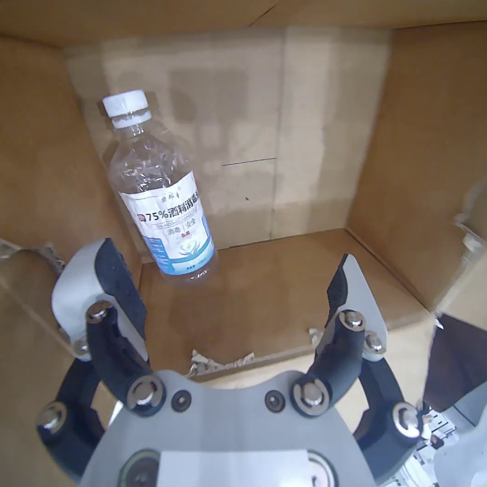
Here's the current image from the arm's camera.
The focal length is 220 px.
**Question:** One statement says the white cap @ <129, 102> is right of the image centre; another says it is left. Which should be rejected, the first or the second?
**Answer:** The first

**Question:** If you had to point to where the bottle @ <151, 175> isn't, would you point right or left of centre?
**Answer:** Right

